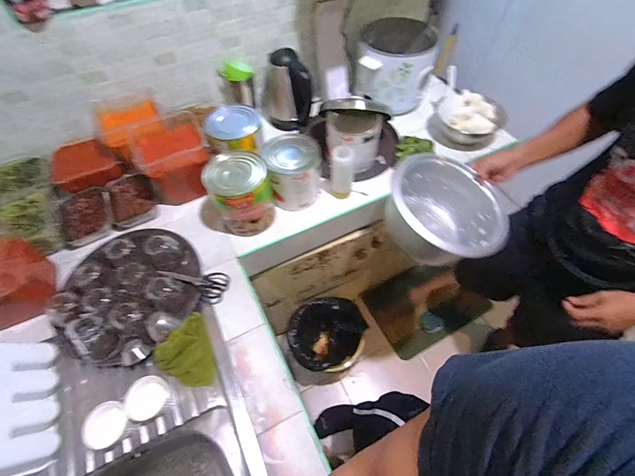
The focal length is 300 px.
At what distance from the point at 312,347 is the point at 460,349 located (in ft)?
2.396

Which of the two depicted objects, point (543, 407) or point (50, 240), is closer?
point (543, 407)

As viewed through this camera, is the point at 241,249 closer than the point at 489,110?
Yes

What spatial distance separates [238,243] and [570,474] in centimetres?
76.4

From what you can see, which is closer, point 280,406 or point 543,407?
point 543,407

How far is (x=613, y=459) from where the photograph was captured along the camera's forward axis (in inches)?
5.04

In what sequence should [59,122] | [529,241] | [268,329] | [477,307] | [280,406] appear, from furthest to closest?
1. [477,307]
2. [59,122]
3. [529,241]
4. [268,329]
5. [280,406]

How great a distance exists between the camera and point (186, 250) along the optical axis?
82.0 centimetres

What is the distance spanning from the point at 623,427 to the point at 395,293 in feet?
4.793

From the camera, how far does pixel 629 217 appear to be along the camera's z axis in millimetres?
584

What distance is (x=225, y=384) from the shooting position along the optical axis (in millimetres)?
641

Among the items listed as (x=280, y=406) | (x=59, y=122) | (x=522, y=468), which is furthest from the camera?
(x=59, y=122)

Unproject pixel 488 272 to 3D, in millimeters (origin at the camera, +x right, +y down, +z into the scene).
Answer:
(583, 119, 1022)

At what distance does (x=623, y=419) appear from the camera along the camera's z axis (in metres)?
0.130

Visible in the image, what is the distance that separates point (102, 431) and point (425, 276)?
134.7cm

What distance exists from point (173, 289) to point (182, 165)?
1.058 ft

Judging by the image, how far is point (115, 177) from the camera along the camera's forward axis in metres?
0.900

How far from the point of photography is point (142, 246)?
2.402ft

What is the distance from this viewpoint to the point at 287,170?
30.39 inches

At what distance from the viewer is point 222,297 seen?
0.723 metres

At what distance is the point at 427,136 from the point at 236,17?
71.8 cm

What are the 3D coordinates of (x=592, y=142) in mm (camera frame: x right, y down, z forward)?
(627, -218, 682)

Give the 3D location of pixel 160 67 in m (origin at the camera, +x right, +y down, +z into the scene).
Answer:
(-0.474, -0.516, 0.904)
